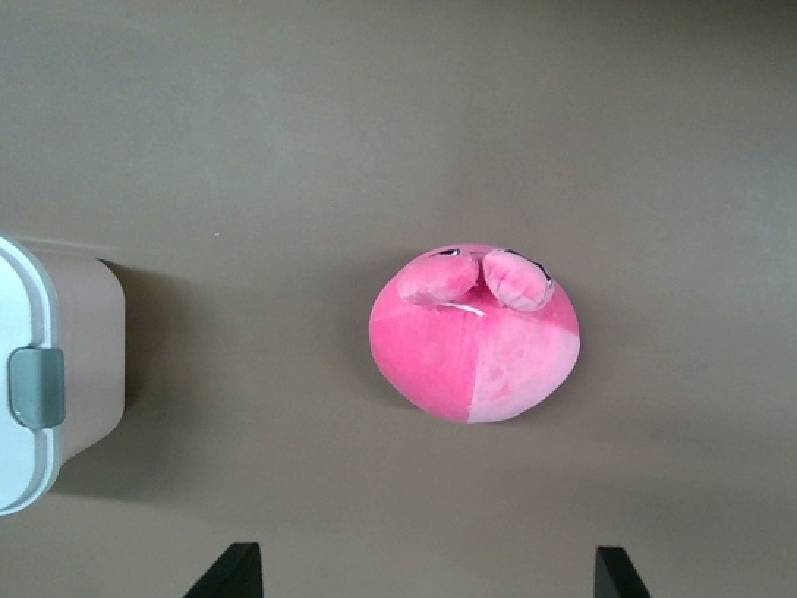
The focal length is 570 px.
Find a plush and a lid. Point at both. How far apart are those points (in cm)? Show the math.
Plush: at (473, 330), depth ≈ 43.5 cm
Lid: at (31, 359), depth ≈ 42.6 cm
Difference across the image ≈ 33.7 cm
Depth difference = 43.5 − 42.6 = 0.9 cm
Total distance = √(difference across the image² + depth difference²) = √(33.7² + 0.9²) = 33.7 cm
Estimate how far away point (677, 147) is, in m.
0.541
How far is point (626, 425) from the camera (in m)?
0.589
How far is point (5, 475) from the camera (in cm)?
45.2
